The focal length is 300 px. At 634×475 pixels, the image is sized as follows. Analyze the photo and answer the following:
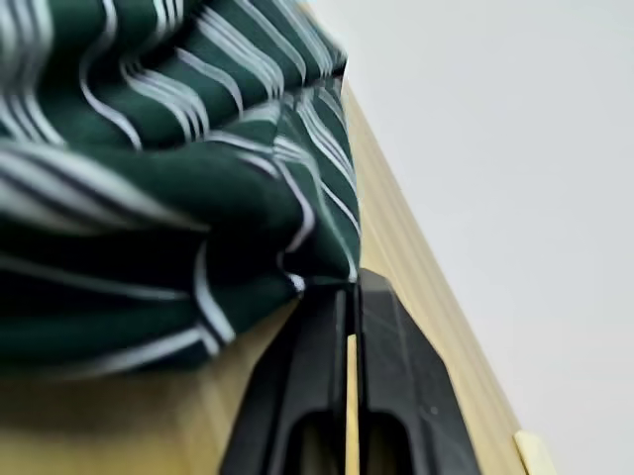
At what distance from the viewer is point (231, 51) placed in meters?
0.112

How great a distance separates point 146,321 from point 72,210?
29 mm

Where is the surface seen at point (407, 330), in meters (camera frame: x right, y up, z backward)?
(0.020, -0.017, -0.067)

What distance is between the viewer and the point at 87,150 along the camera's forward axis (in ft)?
0.179

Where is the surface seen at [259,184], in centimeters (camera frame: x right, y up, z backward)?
(-1.4, 1.7, -7.1)

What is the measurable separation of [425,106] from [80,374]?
598mm

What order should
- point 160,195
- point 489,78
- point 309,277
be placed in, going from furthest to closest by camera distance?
1. point 489,78
2. point 309,277
3. point 160,195

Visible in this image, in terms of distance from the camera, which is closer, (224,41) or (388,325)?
(388,325)

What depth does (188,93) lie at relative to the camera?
0.094 m

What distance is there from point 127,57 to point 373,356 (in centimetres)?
10.3

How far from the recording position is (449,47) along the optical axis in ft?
1.655

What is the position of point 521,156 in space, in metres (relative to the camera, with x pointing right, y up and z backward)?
(0.314, 0.153, -0.469)

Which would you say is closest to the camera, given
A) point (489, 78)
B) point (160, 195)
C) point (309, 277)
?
point (160, 195)

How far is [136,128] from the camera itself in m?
0.081

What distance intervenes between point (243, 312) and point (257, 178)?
3.2 cm

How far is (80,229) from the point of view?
0.187 ft

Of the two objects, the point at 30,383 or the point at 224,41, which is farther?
the point at 224,41

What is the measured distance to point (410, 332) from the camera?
0.067 m

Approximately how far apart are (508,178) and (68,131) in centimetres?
55.3

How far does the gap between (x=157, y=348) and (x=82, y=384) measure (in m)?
0.037

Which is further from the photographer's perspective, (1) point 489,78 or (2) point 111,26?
(1) point 489,78

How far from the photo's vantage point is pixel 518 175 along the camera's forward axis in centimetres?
47.3

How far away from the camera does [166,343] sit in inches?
2.74
